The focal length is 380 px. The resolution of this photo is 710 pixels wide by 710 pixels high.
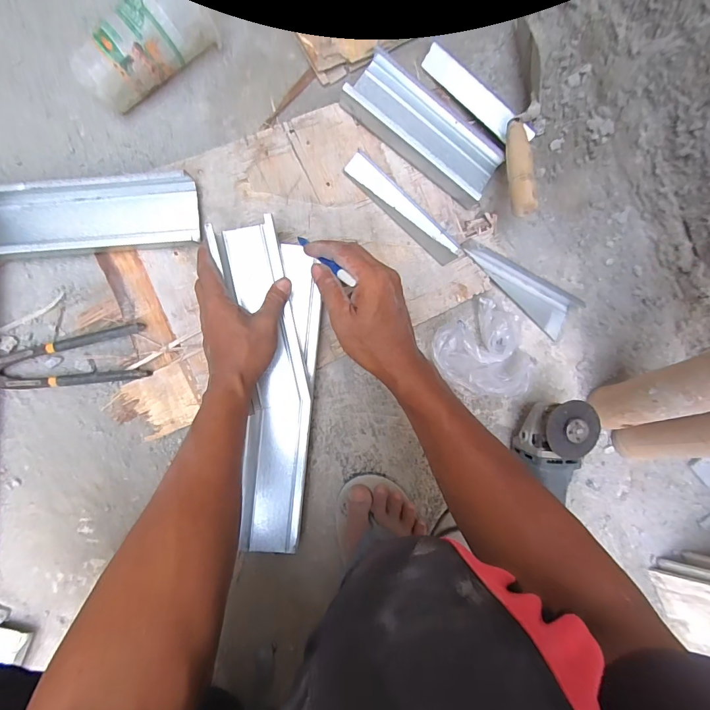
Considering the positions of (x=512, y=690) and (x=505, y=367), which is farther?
(x=505, y=367)

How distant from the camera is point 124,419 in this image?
1.590ft

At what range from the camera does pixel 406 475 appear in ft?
1.73

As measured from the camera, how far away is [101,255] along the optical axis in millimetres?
466

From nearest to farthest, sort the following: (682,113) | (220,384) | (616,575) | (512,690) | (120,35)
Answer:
1. (512,690)
2. (616,575)
3. (220,384)
4. (120,35)
5. (682,113)

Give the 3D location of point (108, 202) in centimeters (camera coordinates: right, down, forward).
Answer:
(-29.5, -18.2, 45.6)

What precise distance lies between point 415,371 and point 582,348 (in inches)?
13.87

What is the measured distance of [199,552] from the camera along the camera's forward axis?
0.26m

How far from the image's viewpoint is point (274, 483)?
0.47 metres

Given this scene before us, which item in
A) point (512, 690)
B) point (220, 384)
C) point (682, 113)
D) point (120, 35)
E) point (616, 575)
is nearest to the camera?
point (512, 690)

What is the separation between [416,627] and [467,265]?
0.46m

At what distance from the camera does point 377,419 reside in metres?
0.52

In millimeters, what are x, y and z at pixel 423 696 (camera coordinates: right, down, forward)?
(22, 110, 122)

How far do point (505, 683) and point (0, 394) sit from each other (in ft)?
1.95

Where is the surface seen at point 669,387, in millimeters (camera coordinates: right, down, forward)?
(337, 35, 408)

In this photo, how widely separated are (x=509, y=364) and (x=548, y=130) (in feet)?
1.10

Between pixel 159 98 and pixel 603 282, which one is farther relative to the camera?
pixel 603 282

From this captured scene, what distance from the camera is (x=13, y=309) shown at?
18.64 inches

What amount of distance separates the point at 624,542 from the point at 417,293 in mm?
482

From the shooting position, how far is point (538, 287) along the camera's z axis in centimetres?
53.4

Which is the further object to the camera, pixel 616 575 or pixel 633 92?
pixel 633 92

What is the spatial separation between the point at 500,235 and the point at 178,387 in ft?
1.56

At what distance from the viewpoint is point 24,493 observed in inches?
18.69
